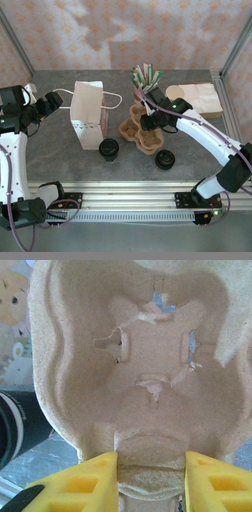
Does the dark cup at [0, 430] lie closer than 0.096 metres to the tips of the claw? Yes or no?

no

